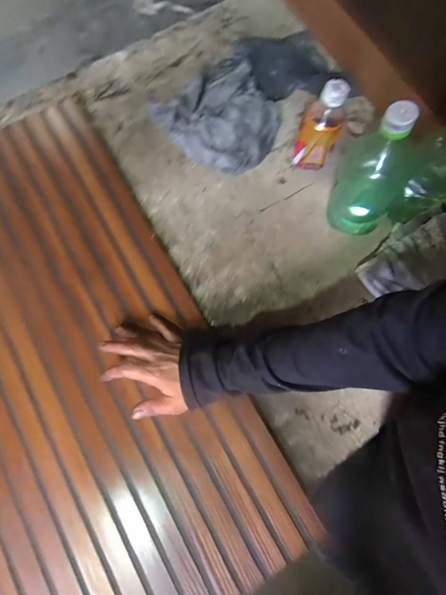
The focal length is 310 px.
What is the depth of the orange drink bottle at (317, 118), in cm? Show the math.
Edge pixels: (344, 80), (300, 169)
Actual span ~ 15.1 cm
Span in pixels = sqrt((344 - 300)**2 + (169 - 80)**2) = 99 px
Depth = focal length * actual span / span in pixels = 310 * 15.1 / 99 = 47.3 cm
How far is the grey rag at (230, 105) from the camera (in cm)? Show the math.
Edge pixels: (181, 150), (321, 53)
Actual span ~ 30.2 cm
Span in pixels = sqrt((321 - 181)**2 + (150 - 53)**2) = 170 px
Depth = focal length * actual span / span in pixels = 310 * 30.2 / 170 = 55.1 cm
